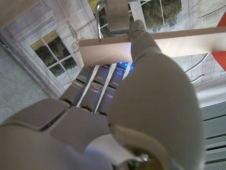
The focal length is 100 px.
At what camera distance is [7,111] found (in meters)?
0.50

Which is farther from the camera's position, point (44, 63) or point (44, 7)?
point (44, 63)

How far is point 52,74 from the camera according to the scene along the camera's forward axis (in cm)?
61.9

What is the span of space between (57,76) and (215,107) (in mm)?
1723

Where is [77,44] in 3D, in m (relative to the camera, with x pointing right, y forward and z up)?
(-0.175, 0.522, 0.182)

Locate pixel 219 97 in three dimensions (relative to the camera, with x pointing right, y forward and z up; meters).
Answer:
(0.660, 0.645, -0.069)

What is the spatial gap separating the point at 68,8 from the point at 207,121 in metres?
1.64

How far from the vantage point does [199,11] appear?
438 mm

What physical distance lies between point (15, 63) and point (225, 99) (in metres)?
1.29

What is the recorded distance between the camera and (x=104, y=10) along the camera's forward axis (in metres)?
0.45

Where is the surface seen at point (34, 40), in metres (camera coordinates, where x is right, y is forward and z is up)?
(-0.385, 0.518, 0.200)

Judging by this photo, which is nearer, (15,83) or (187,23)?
(187,23)

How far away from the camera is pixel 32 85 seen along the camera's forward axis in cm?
66.1

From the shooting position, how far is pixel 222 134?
1.08 m

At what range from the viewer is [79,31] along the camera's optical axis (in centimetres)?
49.3

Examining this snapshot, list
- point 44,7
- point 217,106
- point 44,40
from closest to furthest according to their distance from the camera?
point 44,7 < point 44,40 < point 217,106

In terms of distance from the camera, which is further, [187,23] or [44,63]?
[44,63]

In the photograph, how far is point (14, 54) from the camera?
1.816ft

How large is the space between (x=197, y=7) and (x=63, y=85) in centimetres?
74.5

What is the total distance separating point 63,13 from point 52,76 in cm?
32.5

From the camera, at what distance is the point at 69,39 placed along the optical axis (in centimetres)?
51.2

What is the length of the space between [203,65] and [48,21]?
0.78 metres

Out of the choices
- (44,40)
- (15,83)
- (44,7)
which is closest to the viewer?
(44,7)
